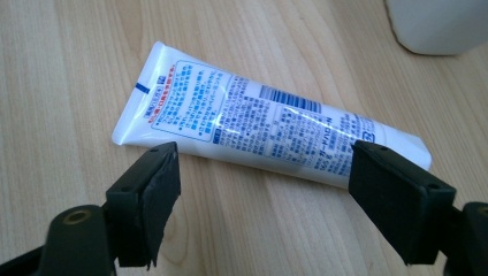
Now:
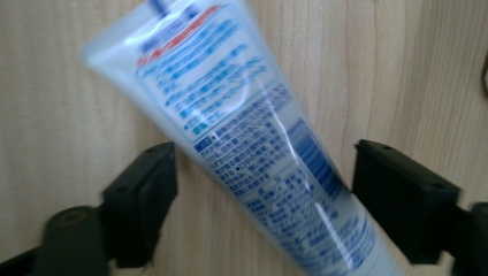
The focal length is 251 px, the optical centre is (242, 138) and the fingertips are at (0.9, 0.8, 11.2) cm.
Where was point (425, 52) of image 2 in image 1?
[350, 37]
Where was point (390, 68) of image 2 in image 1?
[333, 51]
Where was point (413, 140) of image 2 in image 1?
[377, 93]
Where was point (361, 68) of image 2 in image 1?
[313, 55]
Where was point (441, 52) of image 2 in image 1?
[360, 34]
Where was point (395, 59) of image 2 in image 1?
[332, 45]
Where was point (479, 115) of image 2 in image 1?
[413, 65]
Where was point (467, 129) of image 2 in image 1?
[411, 76]
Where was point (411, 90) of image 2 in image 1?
[355, 60]
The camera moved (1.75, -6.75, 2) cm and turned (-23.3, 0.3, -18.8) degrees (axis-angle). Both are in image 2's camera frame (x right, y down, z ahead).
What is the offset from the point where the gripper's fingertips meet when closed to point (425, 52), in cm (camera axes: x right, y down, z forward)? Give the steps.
Match in image 1: (350, 37)
Lens distortion: small
With the camera's turn undone = (350, 37) rotated by (23.3, -0.3, 18.8) degrees = (430, -53)
Disparity in y = -53 − 52 = -105 px
Pixels from centre = -53 − 138 = -191 px
Depth = (focal length × move down − pixels from centre × move ahead) ÷ disparity = (251 × (-6.75) − (-191) × 2) ÷ (-105) = (-1694.25 − (-382)) ÷ (-105) = -1312.25 ÷ (-105) = 12.5 cm
Right of the camera = (x − centre x) × depth ÷ focal length = (425 − 242) × 12.5 ÷ 251 = 9.1 cm
Down from the camera = (y − centre y) × depth ÷ focal length = (52 − 138) × 12.5 ÷ 251 = -4.3 cm
Offset = (right, down, depth) − fingertips = (9.1, -4.3, 12.5) − (0.9, 0.8, 11.2) = (8.2, -5.1, 1.3) cm
If I closed now, would that point be between the fingertips? no
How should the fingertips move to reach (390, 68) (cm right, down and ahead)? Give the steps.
Match in image 1: (333, 51)
Lens distortion: small
With the camera's turn undone = (333, 51) rotated by (23.3, -0.3, 18.8) degrees = (401, -41)
Disparity in y = -41 − 68 = -109 px
Pixels from centre = -41 − 138 = -179 px
Depth = (focal length × move down − pixels from centre × move ahead) ÷ disparity = (251 × (-6.75) − (-179) × 2) ÷ (-109) = (-1694.25 − (-358)) ÷ (-109) = -1336.25 ÷ (-109) = 12.3 cm
Right of the camera = (x − centre x) × depth ÷ focal length = (390 − 242) × 12.3 ÷ 251 = 7.3 cm
Down from the camera = (y − centre y) × depth ÷ focal length = (68 − 138) × 12.3 ÷ 251 = -3.4 cm
Offset = (right, down, depth) − fingertips = (7.3, -3.4, 12.3) − (0.9, 0.8, 11.2) = (6.4, -4.2, 1.1) cm
If I closed now, would that point be between the fingertips? no
